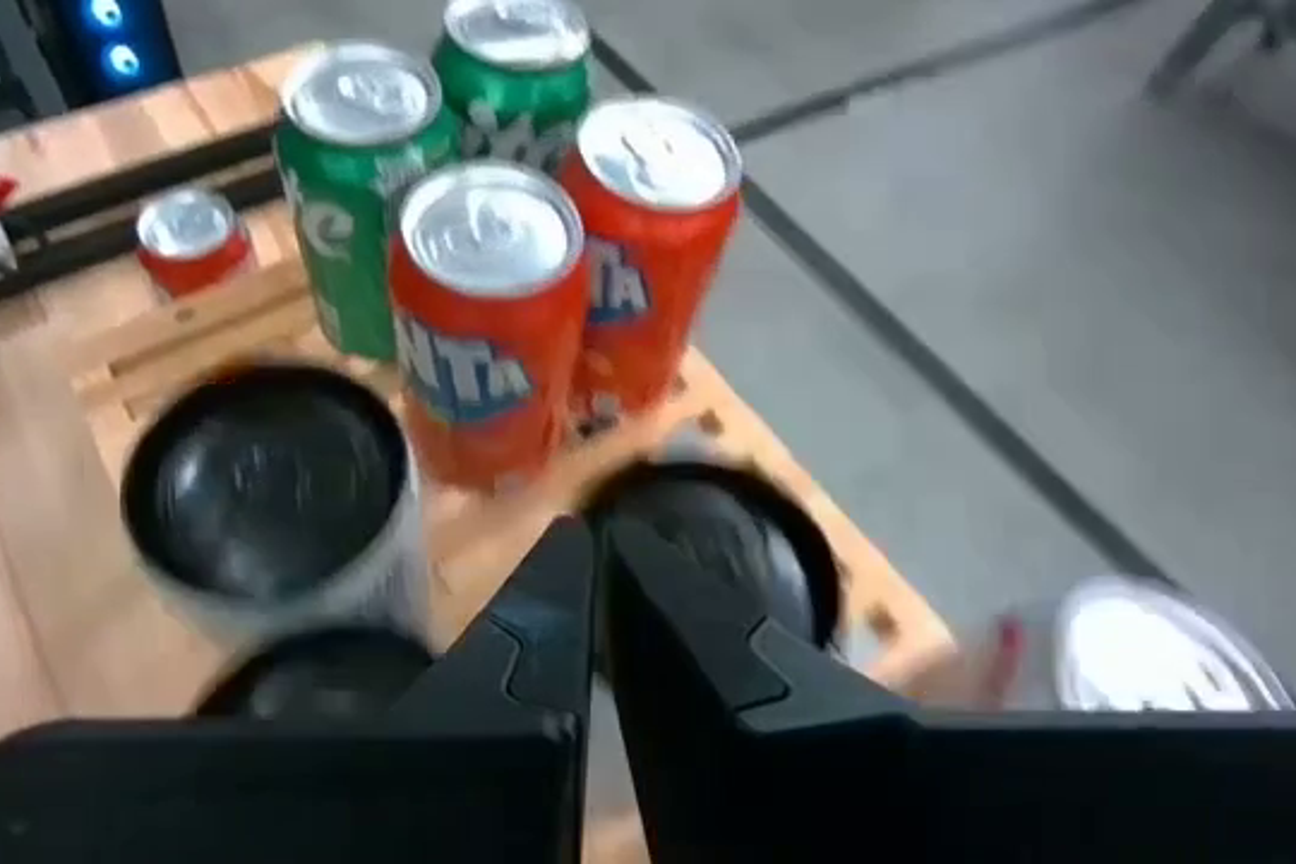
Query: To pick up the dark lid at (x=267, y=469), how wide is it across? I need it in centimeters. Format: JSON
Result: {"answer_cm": 5.1}
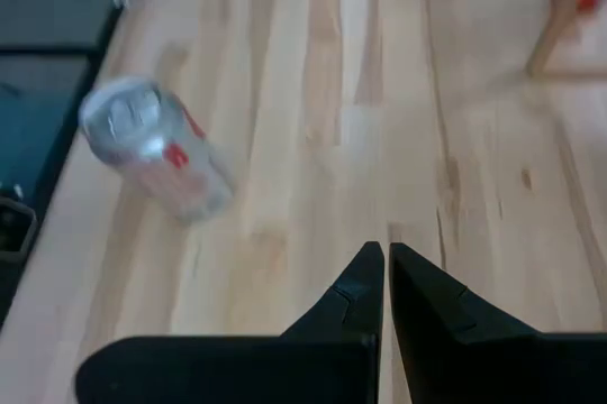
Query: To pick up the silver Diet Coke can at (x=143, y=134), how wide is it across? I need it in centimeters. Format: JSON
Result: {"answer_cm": 6.0}
